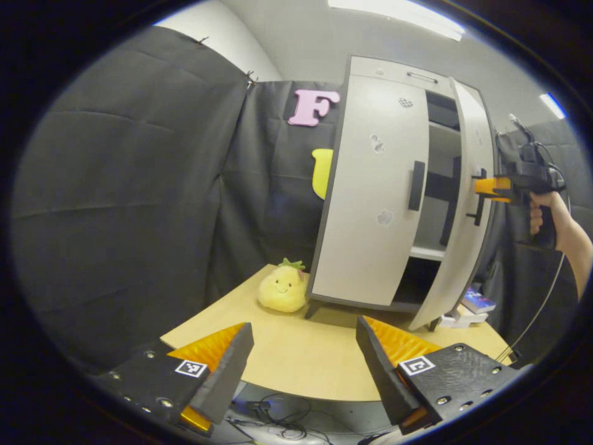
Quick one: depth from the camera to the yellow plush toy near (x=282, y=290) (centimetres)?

67cm

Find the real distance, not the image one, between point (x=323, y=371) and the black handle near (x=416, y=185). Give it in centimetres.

63cm

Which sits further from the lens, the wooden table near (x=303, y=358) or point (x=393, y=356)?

the wooden table near (x=303, y=358)

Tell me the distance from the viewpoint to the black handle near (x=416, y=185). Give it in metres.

0.44m

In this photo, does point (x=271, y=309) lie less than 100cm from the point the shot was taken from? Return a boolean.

true

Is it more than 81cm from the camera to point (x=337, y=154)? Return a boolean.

false

